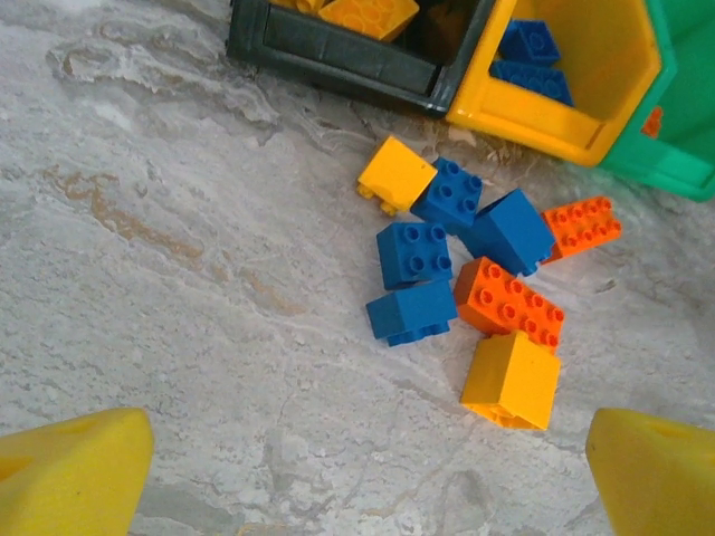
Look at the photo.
If the yellow brick at (398, 175) is to end up where the yellow lego at (509, 388) is now, must it go left or right in the camera view? right
Which side of the yellow brick at (398, 175) needs a block so the yellow lego at (509, 388) can't slide sideways into it, right or left, from the camera's view? right
Plotting raw top-origin pixel (x, y) centers on a standard y-up chart, which point sits nearer the chart's bottom, the red-orange lego at (495, 302) or the yellow lego at (509, 388)? the red-orange lego
Which is nearer to bumping into the bottom border of the picture: the yellow lego at (509, 388) or the yellow brick at (398, 175)? the yellow lego
